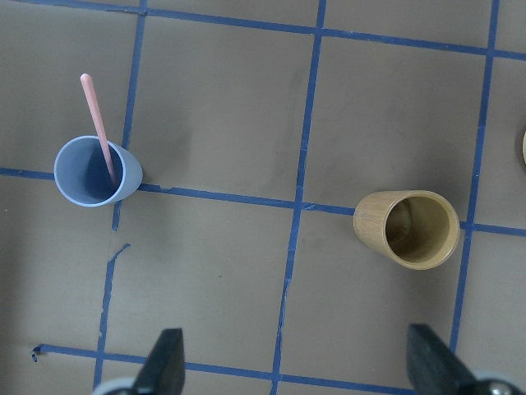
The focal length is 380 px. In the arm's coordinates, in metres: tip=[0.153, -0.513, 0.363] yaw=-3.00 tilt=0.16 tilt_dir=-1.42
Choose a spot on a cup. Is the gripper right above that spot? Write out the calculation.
Cup: pixel (412, 226)
Where the gripper would land: (275, 251)
Error right in the picture ≈ 0.180 m
Error up in the picture ≈ 0.033 m
Picture right, in the arm's axes = (cos(yaw), sin(yaw)) = (cos(-3.00), sin(-3.00)) = (-0.990, -0.141)
Picture up, in the arm's axes = (-sin(yaw), cos(yaw)) = (0.141, -0.990)
Move = error right × picture right + error up × picture up = 0.180 × (-0.990, -0.141) + 0.033 × (0.141, -0.990) = (-0.174, -0.058) m
Target = tip + move = (0.153, -0.513) + (-0.174, -0.058) = (-0.021, -0.571) m
Distance to move = √((-0.174)² + (-0.058)²) = 0.183 m
Lined up (within 0.02 m)? 0.183 ≥ 0.02, so no
